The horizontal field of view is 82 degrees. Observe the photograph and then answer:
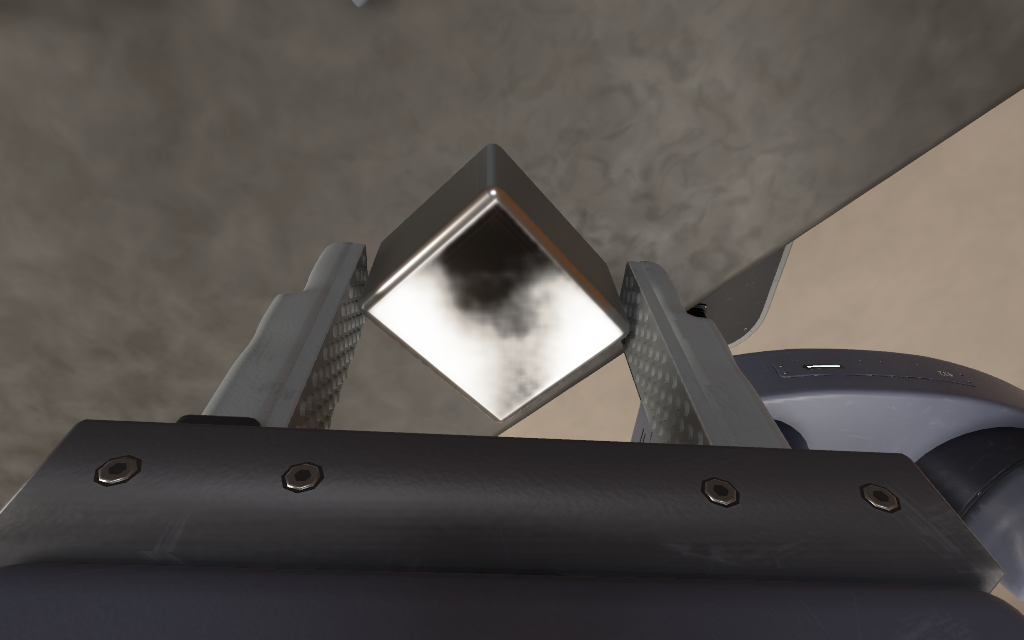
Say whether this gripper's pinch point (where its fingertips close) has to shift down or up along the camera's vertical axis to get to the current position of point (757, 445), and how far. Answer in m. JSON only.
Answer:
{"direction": "down", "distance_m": 0.031}

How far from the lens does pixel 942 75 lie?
1.624 ft

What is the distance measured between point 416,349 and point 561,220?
5.2cm

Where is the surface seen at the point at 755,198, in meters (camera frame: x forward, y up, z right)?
(0.546, 0.112, 0.225)

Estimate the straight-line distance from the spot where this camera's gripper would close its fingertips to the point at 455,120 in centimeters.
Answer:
37.4

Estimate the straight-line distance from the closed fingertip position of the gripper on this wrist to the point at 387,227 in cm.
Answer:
40.7

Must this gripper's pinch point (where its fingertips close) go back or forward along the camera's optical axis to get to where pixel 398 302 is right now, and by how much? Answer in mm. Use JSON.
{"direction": "back", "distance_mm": 25}

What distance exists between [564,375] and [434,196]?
0.059m

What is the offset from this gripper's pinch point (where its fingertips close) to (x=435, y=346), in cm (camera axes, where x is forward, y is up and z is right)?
(-1.8, -1.6, -1.4)

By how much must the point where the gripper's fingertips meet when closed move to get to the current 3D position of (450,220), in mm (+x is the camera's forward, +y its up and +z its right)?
(-33, 12, -9)

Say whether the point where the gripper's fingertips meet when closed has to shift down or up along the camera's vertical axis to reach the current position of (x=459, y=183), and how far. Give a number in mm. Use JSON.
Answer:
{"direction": "up", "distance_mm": 24}

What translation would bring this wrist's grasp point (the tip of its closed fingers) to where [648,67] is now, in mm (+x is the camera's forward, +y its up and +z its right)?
(319, 197, 116)

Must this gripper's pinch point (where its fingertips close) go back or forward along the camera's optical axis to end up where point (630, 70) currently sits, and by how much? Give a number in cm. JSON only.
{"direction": "forward", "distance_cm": 32.0}

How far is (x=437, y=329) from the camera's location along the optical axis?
143mm

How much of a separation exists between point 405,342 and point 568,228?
5.4 centimetres

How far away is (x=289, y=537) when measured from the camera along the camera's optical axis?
0.062 m

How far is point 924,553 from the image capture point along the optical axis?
0.067 metres

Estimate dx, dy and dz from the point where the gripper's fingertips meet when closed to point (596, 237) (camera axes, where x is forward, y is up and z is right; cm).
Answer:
(39.8, 6.8, 8.5)

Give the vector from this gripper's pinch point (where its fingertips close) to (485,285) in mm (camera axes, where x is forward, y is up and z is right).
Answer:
(-27, -2, -2)

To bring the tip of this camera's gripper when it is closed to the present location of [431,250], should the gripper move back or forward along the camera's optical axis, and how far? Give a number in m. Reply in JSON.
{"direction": "back", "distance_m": 0.032}
